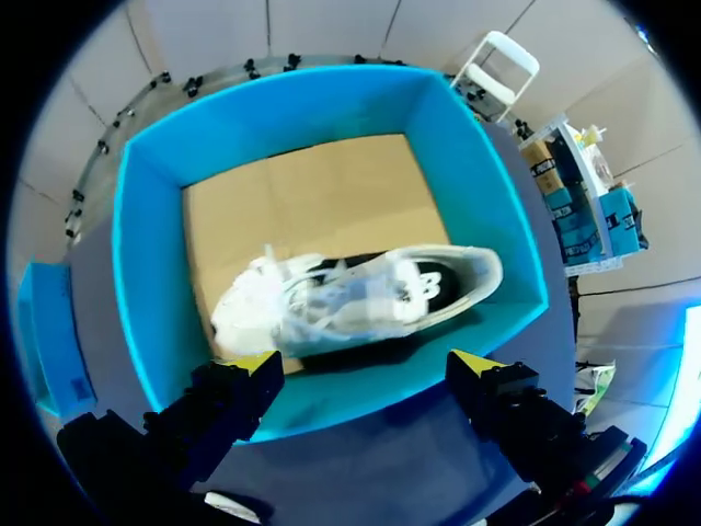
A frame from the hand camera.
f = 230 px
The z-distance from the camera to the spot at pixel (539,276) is 7.2 inches.
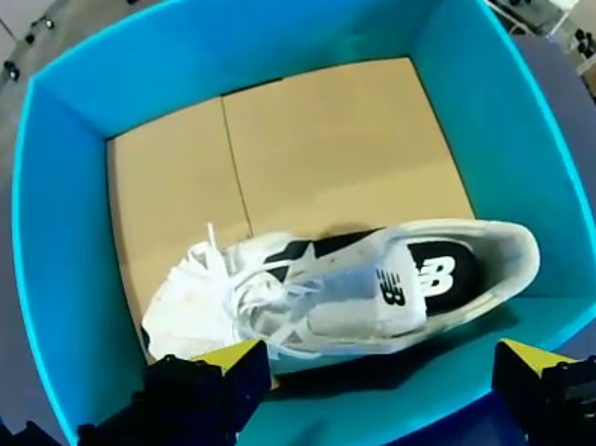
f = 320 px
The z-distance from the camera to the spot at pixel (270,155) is 11.7 inches.
